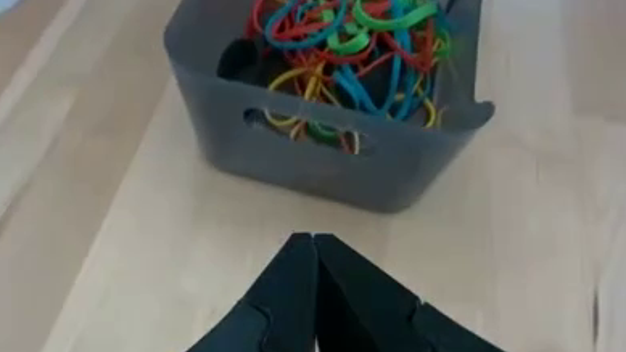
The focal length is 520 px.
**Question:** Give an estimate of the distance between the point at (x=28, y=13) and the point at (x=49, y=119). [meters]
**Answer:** 0.095 m or so.

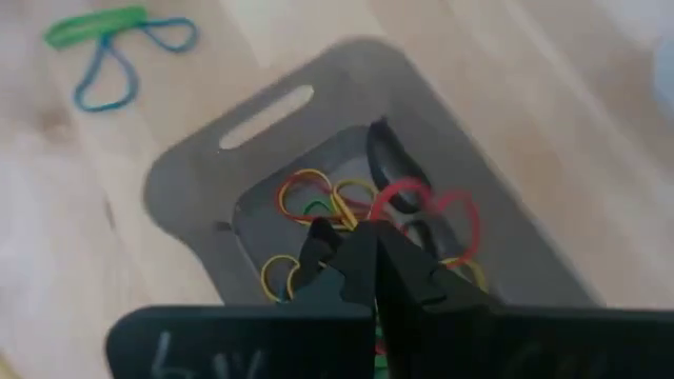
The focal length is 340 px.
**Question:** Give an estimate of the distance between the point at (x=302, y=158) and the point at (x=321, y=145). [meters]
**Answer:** 0.016 m or so.

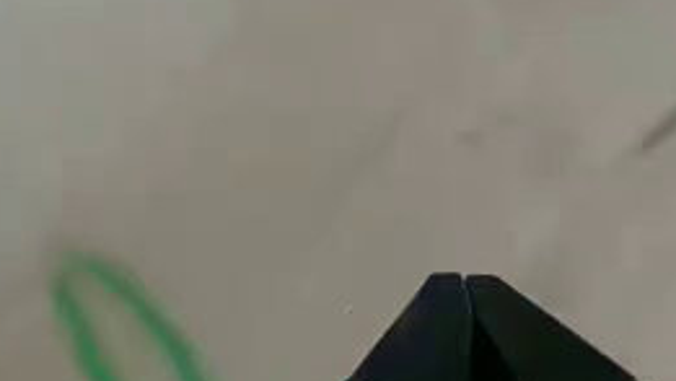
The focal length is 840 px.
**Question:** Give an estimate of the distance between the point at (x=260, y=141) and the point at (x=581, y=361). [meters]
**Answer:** 0.137 m or so.

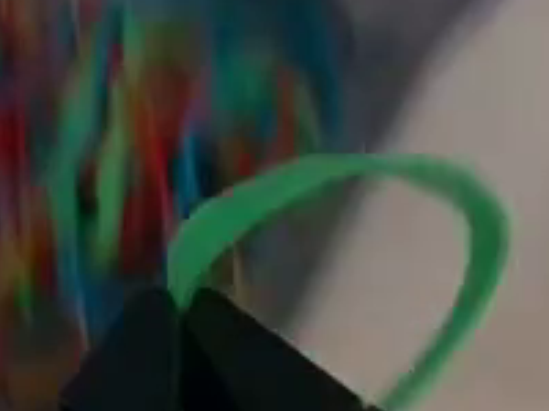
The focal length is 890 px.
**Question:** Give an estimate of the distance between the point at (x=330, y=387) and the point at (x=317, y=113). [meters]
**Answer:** 0.207 m or so.

